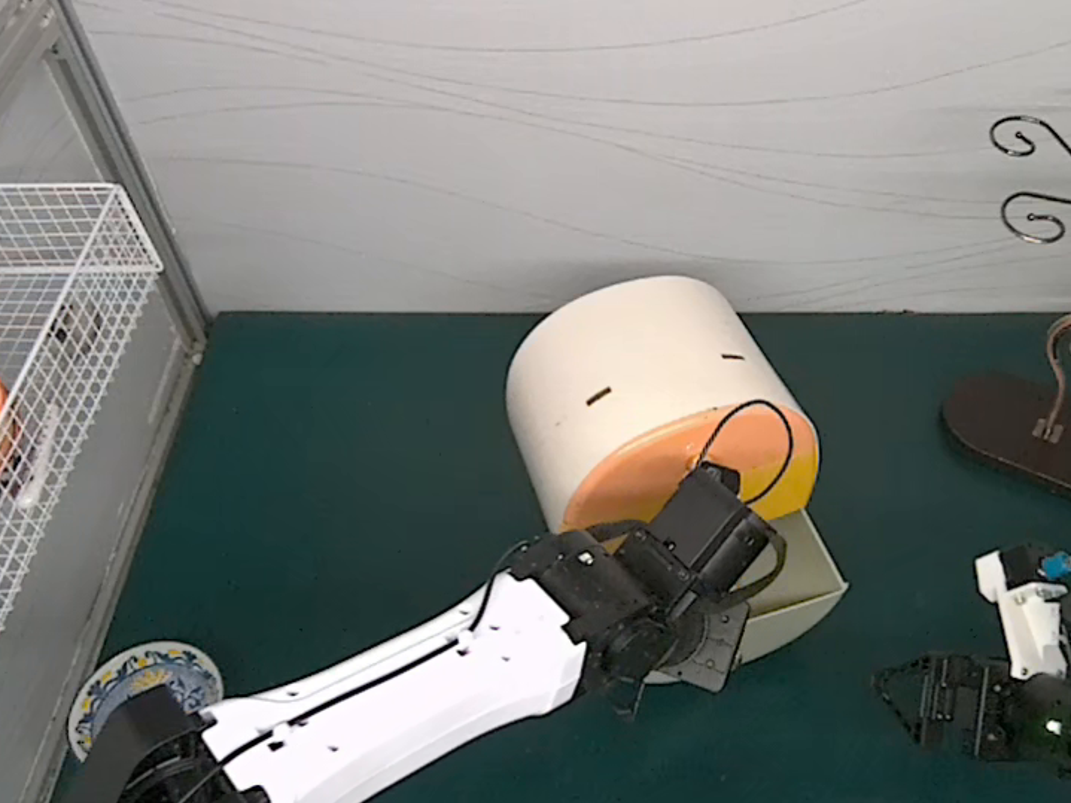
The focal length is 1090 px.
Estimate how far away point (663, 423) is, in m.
0.81
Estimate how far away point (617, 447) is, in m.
0.82
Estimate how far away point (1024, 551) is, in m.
0.75
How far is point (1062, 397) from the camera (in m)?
1.08
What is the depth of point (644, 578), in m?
0.64
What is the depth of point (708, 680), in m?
0.74
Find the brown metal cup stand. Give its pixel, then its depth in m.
(1053, 438), 1.114 m
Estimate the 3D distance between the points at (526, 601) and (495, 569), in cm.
2.3
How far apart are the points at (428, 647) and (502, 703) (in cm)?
5.0
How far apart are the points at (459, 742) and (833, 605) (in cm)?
45.2
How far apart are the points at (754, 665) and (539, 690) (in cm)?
41.5
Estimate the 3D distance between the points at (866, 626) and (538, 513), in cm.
29.5
